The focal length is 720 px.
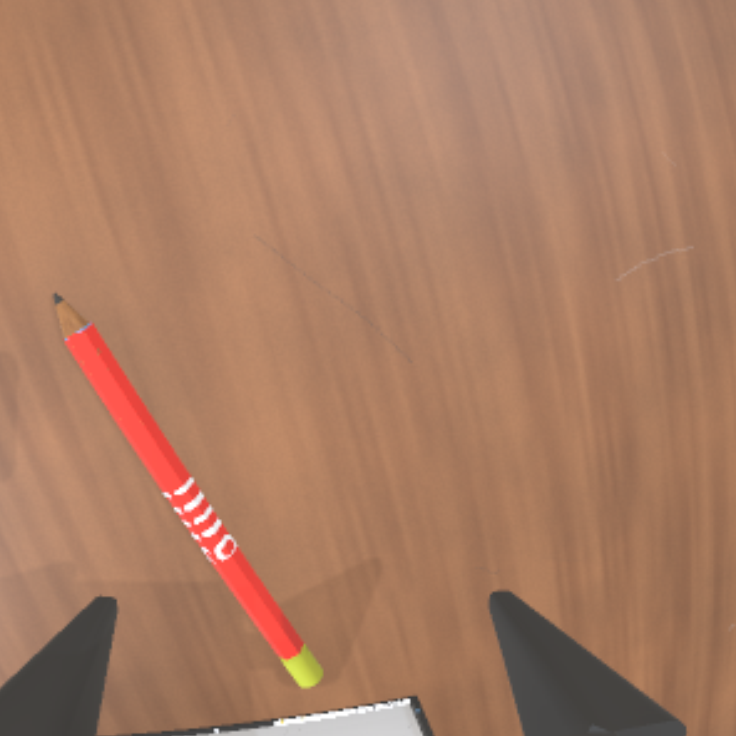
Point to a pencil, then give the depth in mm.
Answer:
[182,491], 160 mm

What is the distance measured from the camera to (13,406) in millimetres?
154

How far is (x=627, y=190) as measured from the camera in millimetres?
177

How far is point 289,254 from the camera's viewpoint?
161 millimetres

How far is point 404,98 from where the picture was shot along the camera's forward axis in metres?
0.159

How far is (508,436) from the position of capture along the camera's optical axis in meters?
0.185

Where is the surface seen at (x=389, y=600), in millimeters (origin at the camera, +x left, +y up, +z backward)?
(-7, -63, -188)

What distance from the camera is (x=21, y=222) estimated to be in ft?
0.476

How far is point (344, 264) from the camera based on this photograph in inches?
6.48

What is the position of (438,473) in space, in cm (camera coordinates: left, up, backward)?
(-1.8, -2.7, -18.2)

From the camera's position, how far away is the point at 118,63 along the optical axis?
0.468ft
